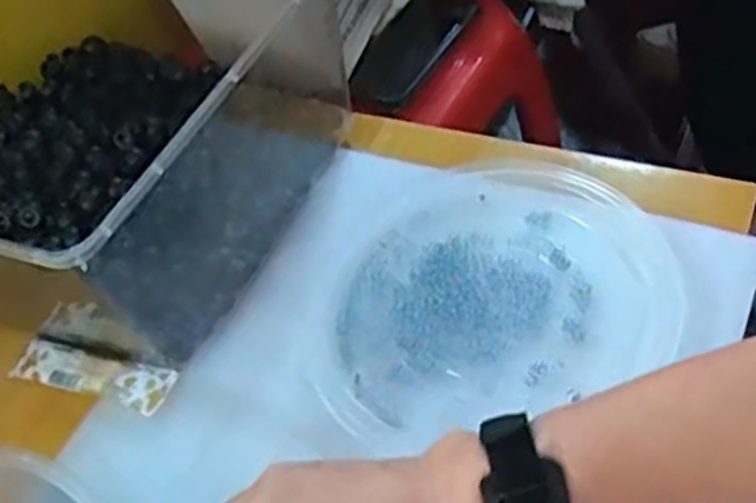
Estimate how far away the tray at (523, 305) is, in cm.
56.6
